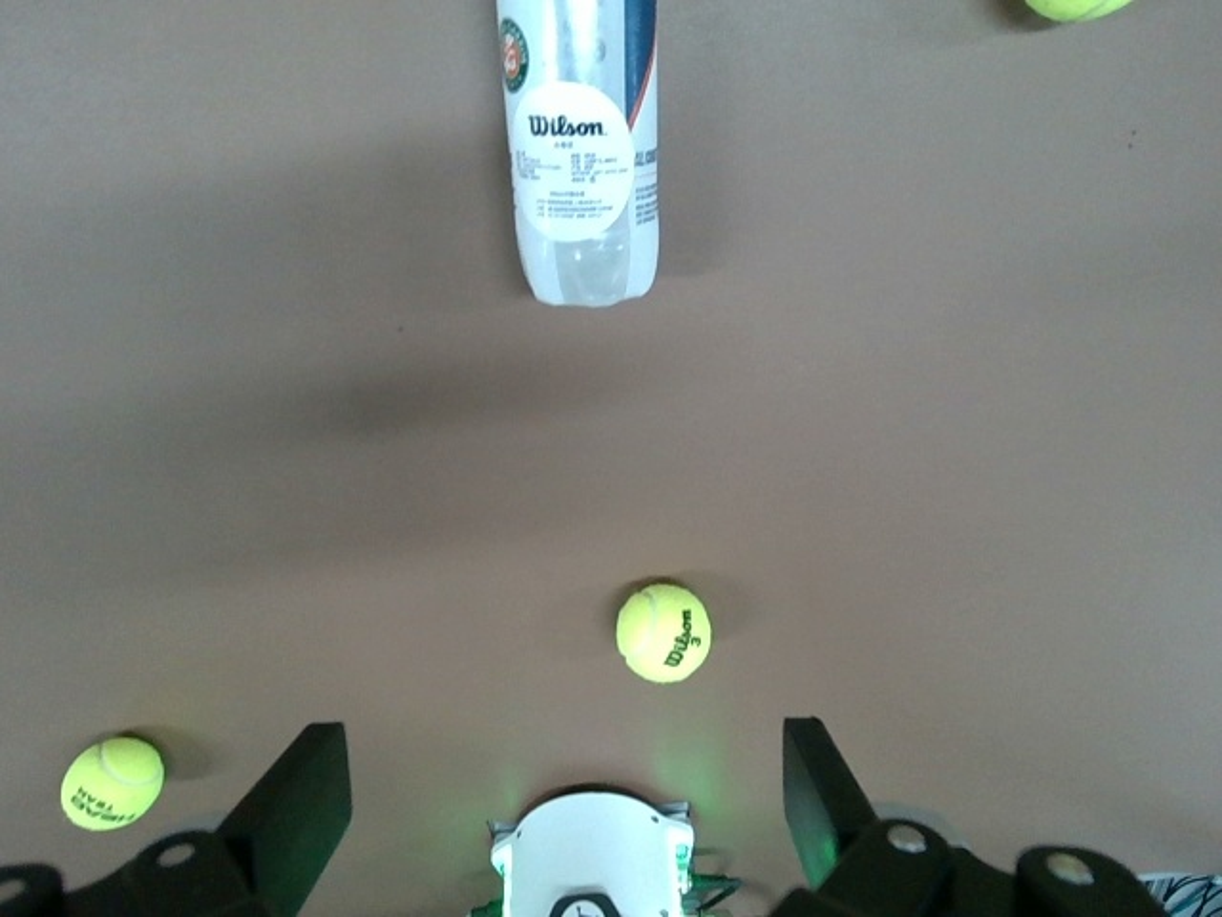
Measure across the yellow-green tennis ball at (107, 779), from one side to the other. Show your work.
Physical size: about 6.6 cm
Edge pixels: (82, 754), (141, 813)
Size in the image = sqrt((141 - 82)^2 + (813 - 754)^2) = 83 px
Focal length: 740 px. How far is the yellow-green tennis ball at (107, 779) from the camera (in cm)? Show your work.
Distance from the camera = focal length * physical size / size in the image = 740 * 6.6 / 83 = 58.8 cm
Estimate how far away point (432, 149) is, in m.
0.40
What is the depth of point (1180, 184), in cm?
42.5
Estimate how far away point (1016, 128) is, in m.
0.41
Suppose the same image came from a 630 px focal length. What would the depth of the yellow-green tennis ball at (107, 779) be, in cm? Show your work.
Distance from the camera = focal length * physical size / size in the image = 630 * 6.6 / 83 = 50.1 cm
